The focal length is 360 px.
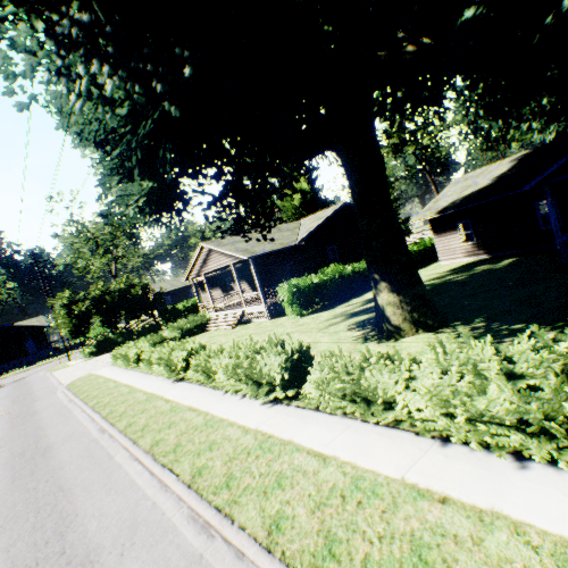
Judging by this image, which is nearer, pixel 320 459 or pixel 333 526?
pixel 333 526

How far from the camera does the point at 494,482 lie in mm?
4727

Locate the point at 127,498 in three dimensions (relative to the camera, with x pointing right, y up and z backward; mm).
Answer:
(-3142, -4316, -7408)

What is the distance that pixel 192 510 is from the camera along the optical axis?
249 inches

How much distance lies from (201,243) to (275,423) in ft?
69.1

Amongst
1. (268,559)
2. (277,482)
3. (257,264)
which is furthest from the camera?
(257,264)

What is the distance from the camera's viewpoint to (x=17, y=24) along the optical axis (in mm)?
8835

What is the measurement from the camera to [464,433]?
561 centimetres

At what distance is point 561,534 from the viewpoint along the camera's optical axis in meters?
3.77

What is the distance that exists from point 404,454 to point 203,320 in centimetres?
2542

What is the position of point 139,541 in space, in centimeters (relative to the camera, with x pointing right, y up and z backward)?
(-234, -416, -595)

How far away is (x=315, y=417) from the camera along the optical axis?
8132mm

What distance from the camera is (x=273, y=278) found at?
3151 cm

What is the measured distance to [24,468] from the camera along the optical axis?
10.9 m

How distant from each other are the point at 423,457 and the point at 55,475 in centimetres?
943

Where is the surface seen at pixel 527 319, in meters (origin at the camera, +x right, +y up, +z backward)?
(6.96, -1.02, -10.31)

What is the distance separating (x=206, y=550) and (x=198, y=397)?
7.21 meters

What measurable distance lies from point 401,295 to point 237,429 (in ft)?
22.3

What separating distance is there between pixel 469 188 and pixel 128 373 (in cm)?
2460

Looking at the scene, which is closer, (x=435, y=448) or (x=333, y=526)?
(x=333, y=526)

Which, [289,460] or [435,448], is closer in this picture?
[435,448]

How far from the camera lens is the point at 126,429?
11180mm

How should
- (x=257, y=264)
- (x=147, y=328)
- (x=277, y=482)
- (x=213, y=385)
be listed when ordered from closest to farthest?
(x=277, y=482) < (x=213, y=385) < (x=257, y=264) < (x=147, y=328)
